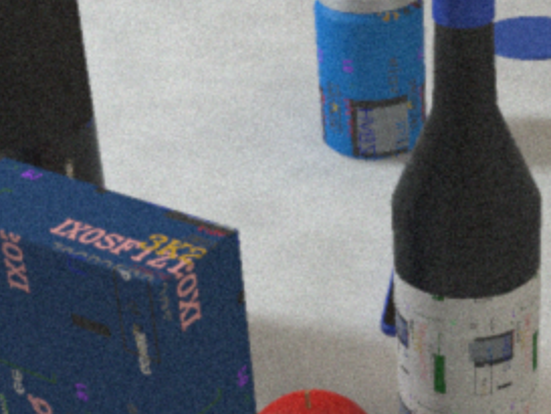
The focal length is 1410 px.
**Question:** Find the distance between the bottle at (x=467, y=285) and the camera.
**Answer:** 27.1 inches.

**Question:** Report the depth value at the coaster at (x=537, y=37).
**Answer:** 53.0 inches.

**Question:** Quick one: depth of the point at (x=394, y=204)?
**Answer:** 27.6 inches.

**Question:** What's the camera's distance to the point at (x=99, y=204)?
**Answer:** 27.4 inches.

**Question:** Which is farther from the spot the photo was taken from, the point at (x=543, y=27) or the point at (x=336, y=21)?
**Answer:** The point at (x=543, y=27).

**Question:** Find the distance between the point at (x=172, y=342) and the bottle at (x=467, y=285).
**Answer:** 5.8 inches.

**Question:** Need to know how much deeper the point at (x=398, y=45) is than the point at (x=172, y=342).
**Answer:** 18.1 inches.

